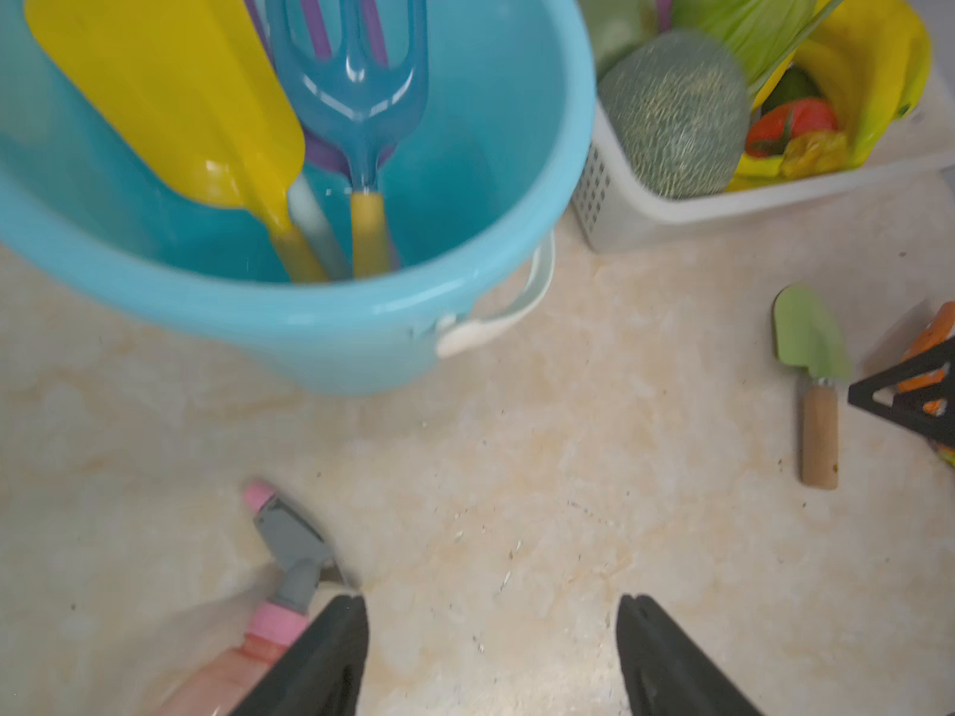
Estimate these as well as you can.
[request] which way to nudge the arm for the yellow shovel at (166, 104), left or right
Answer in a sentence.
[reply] Relative to the end effector, the yellow shovel at (166, 104) falls on the left.
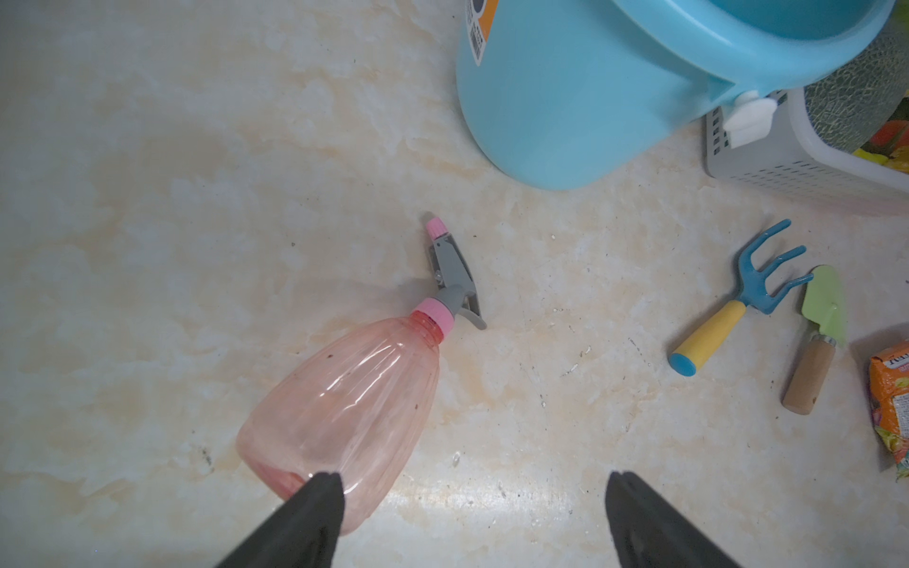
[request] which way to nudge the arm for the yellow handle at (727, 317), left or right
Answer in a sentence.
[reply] Relative to the end effector, the yellow handle at (727, 317) falls on the right.
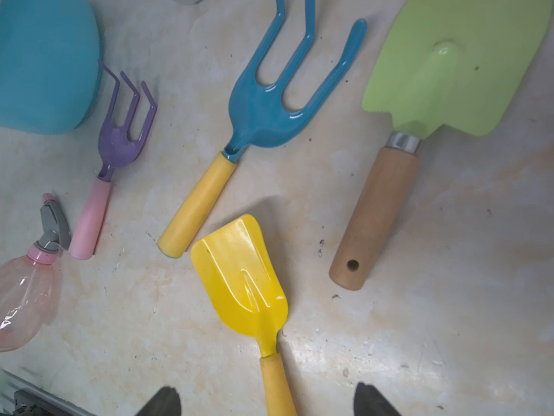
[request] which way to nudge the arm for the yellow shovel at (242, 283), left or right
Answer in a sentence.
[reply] Relative to the end effector, the yellow shovel at (242, 283) falls on the left.
